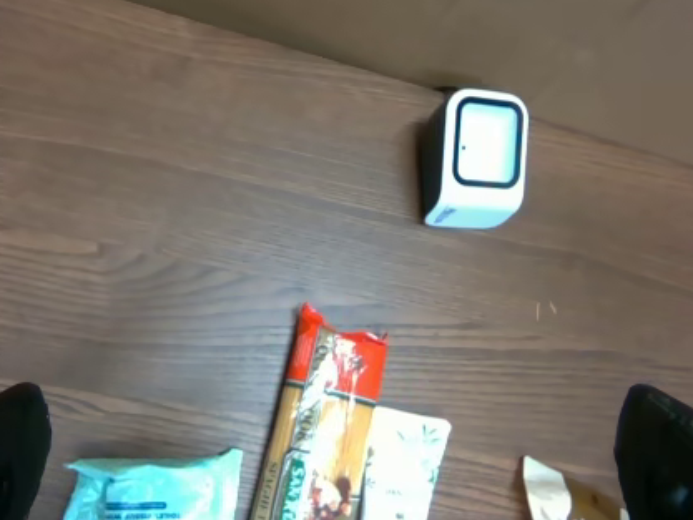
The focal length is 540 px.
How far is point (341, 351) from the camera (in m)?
0.468
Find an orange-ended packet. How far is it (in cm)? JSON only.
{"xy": [309, 487], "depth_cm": 43.0}
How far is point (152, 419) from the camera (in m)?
0.447
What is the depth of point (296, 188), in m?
0.541
